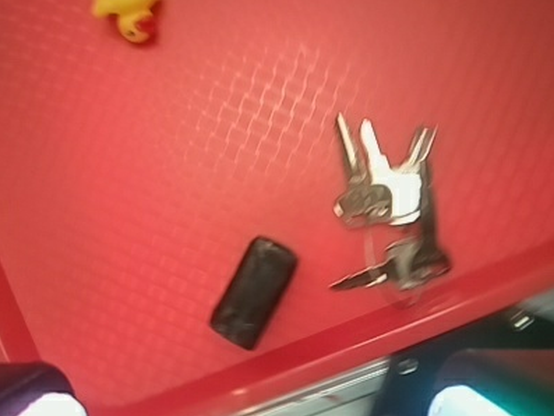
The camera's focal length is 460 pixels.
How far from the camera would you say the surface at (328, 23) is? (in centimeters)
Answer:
23.5 cm
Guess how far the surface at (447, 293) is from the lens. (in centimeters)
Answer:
23.2 cm
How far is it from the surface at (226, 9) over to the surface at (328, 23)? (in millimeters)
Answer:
52 mm
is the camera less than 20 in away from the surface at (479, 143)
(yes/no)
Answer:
yes
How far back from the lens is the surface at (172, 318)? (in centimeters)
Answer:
23.4 cm
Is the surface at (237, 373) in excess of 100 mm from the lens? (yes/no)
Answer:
yes
